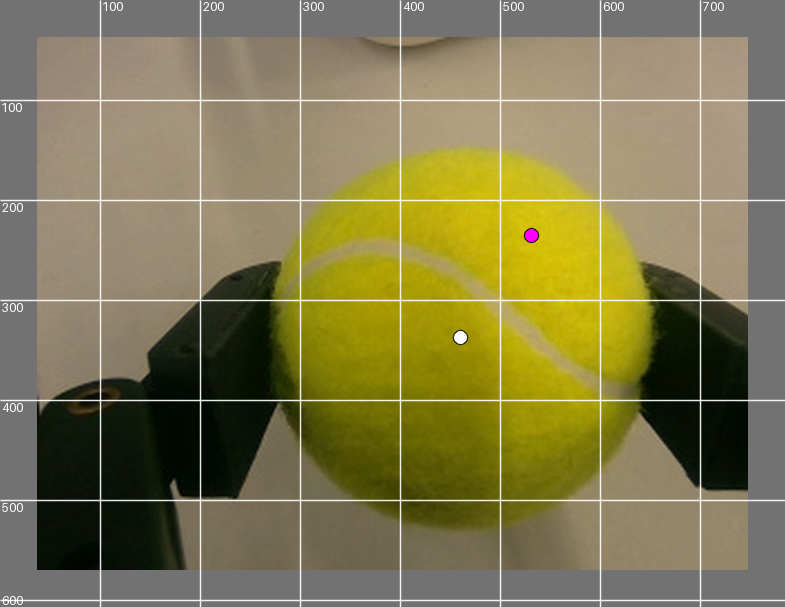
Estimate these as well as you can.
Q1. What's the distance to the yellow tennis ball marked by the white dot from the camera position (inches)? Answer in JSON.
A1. {"estimate_in": 2.8}

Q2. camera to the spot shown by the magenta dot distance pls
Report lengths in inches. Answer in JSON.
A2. {"estimate_in": 2.9}

